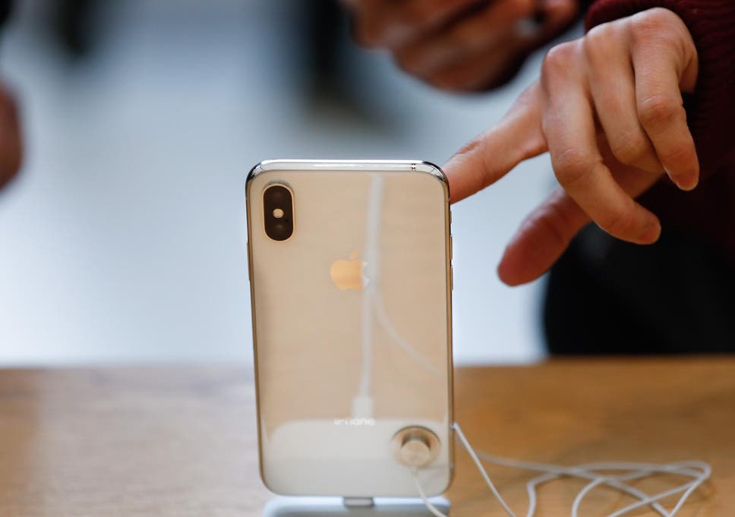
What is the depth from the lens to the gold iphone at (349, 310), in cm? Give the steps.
Edge pixels: (346, 161), (353, 498)
Physical size across the line of sight: about 12.0 cm
Size in pixels = sqrt((353 - 346)^2 + (498 - 161)^2) = 337 px
Focal length: about 1830 px
Distance = focal length * physical size / size in pixels = 1830 * 12.0 / 337 = 65.2 cm
